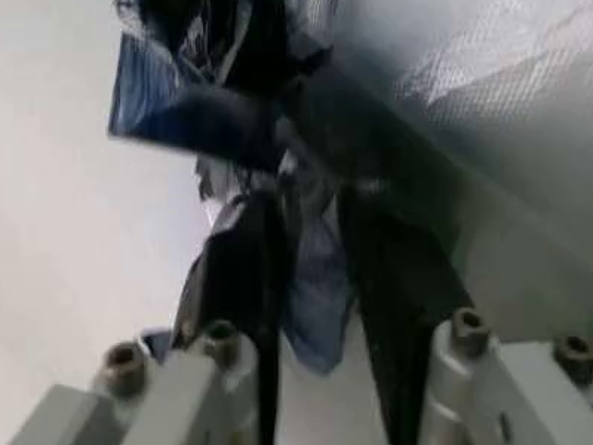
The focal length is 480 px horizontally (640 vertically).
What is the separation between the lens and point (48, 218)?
236mm

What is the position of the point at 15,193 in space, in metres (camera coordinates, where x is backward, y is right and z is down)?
(-0.239, -0.147, -0.011)

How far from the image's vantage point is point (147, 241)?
0.697ft

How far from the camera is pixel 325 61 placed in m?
0.13

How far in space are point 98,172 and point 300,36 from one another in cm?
12.3

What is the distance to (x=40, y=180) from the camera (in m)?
0.23

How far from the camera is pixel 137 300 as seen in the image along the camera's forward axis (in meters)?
0.23

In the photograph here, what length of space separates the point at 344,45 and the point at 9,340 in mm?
296

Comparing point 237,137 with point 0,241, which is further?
point 0,241

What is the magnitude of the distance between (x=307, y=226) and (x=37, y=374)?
0.27 m

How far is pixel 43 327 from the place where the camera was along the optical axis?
28.5 centimetres

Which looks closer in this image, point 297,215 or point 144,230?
point 297,215

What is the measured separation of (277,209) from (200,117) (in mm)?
27

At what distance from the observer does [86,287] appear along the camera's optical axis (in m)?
0.25

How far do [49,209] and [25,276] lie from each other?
2.26 inches

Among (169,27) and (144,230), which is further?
(144,230)

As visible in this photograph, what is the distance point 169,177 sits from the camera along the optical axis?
0.19 metres

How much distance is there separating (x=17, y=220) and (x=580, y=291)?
0.837 ft

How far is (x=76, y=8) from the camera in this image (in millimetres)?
174

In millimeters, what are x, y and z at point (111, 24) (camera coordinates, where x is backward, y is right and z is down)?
(-171, -68, -54)

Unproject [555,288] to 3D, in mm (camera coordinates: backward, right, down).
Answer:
(-127, 65, 13)
